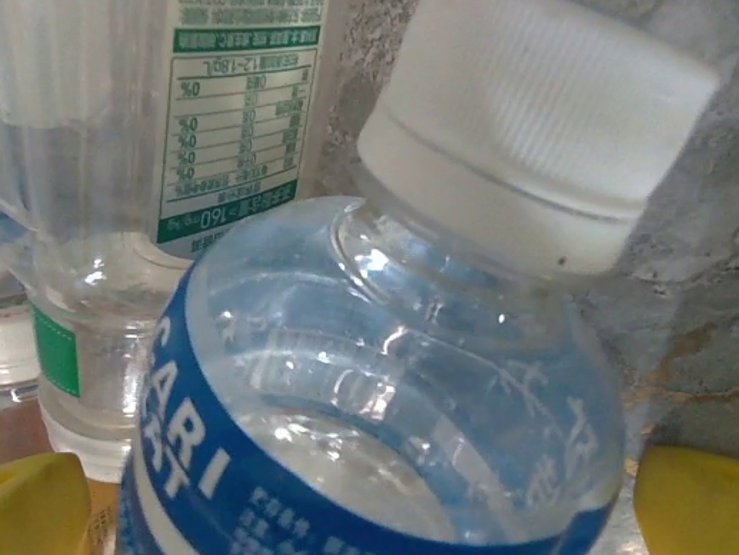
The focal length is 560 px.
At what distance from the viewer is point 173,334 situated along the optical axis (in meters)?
0.07

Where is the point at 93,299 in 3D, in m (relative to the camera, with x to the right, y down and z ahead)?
(-0.050, 0.004, 0.099)

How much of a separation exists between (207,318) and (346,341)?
0.02 meters

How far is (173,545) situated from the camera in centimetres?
6.4

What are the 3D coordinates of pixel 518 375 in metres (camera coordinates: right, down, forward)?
(0.018, 0.012, 0.067)

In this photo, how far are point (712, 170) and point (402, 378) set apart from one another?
0.05 metres

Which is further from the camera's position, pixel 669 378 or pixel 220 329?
pixel 669 378

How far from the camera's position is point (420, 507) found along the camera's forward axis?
0.06m

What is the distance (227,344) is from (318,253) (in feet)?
0.06

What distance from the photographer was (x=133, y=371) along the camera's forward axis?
0.11 meters

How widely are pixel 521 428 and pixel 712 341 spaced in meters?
0.04

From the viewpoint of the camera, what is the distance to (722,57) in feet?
0.24

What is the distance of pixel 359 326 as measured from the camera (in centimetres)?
6.7

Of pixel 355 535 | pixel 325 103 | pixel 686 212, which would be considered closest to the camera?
pixel 355 535

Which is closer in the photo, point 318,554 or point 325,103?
point 318,554

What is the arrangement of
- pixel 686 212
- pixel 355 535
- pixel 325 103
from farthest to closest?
pixel 325 103 → pixel 686 212 → pixel 355 535

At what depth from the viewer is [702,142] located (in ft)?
0.25

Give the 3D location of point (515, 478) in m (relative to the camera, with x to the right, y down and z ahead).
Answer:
(0.016, 0.022, 0.063)

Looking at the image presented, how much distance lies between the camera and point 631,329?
89 mm

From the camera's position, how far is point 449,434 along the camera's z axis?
6.3 centimetres

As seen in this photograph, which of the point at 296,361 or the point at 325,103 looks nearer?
the point at 296,361
